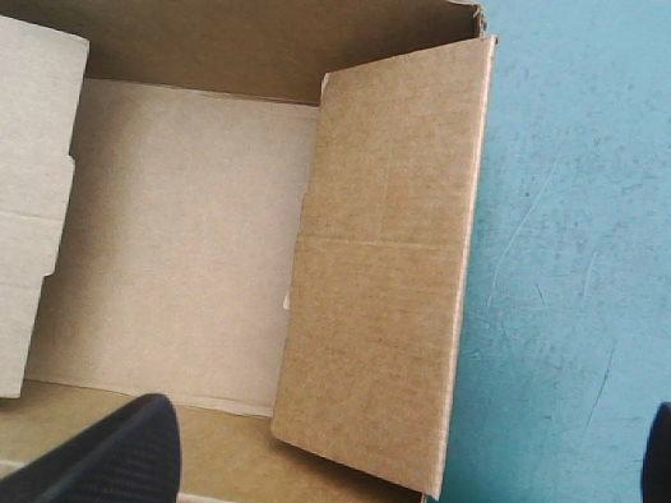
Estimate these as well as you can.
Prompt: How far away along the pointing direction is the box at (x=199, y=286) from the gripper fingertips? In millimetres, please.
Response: 228 millimetres

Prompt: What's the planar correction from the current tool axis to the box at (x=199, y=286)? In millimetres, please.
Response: 119 millimetres left, 58 millimetres down

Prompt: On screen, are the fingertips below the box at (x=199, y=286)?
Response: yes

